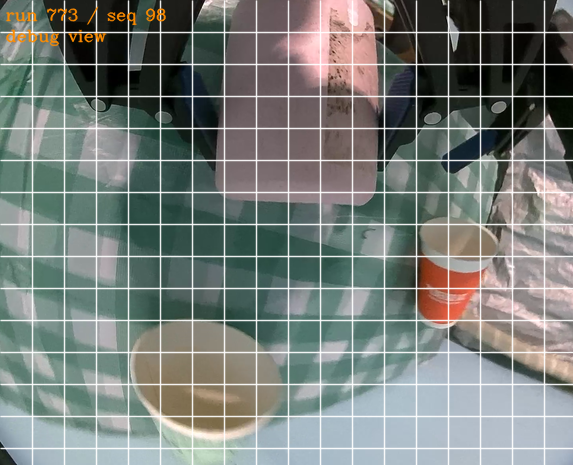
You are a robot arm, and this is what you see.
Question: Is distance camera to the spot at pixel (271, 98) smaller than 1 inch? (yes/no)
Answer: no

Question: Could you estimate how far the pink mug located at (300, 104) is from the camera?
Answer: 3.0 inches

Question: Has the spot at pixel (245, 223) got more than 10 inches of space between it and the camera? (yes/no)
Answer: no

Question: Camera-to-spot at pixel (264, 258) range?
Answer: 6.3 inches

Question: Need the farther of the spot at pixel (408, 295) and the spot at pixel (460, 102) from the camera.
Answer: the spot at pixel (408, 295)

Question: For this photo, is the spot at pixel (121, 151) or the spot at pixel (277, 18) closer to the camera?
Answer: the spot at pixel (277, 18)

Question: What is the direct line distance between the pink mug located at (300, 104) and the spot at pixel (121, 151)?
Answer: 3.9 inches

